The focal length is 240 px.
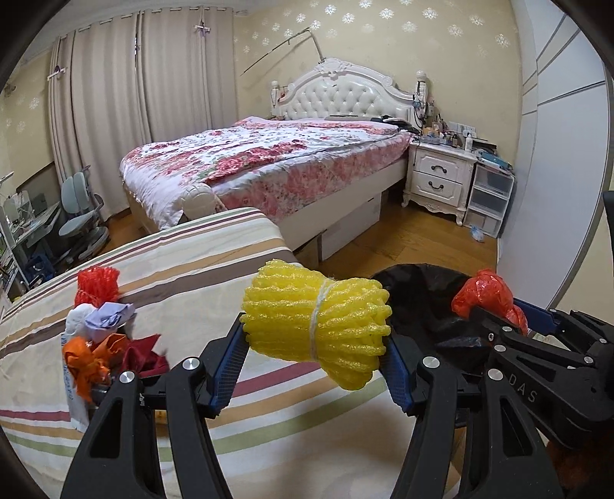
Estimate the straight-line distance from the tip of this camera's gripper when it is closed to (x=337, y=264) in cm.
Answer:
113.9

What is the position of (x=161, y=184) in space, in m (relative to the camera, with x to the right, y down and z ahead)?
(-0.487, -0.243, 0.634)

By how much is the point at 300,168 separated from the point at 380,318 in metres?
0.797

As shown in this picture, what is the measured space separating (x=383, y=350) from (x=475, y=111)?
220.6cm

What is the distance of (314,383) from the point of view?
0.157 m

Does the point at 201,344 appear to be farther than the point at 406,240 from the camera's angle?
No

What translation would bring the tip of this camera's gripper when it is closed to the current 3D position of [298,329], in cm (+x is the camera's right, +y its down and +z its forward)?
(-0.5, -0.5, -3.6)

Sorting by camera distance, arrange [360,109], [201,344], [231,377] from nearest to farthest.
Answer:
1. [231,377]
2. [201,344]
3. [360,109]

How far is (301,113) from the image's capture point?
2.329 meters

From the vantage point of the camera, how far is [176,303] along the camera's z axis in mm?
222

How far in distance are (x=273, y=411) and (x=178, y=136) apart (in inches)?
120.36

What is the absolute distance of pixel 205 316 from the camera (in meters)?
0.208

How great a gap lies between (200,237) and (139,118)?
2691 millimetres

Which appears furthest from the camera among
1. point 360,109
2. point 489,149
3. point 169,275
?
point 360,109

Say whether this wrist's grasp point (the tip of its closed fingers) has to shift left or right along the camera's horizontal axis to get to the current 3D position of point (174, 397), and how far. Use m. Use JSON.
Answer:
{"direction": "left", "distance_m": 0.041}

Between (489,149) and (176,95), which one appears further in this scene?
(176,95)

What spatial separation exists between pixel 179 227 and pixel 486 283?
434mm

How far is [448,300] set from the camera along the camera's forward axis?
346 millimetres

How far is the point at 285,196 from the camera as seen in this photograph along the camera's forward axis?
0.805 m

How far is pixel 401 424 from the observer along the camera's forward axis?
4.94 inches

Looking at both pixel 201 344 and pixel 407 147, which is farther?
pixel 407 147

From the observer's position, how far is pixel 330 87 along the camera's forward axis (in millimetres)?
1955

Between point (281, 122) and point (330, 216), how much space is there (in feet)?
4.947

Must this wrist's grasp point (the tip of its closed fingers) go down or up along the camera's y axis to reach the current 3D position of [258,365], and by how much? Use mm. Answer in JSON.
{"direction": "down", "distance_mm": 50}

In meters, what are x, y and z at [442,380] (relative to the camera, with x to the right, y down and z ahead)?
(0.043, 0.040, 0.061)

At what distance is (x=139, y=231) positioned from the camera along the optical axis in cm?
176.5

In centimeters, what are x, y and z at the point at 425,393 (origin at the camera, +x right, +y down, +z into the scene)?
(3.8, 4.4, 6.1)
